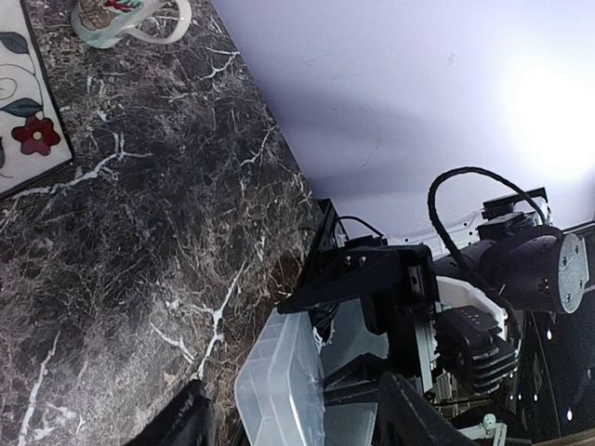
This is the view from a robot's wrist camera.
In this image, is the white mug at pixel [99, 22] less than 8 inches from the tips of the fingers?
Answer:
no
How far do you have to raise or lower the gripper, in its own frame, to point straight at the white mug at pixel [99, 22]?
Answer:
7.1 inches up
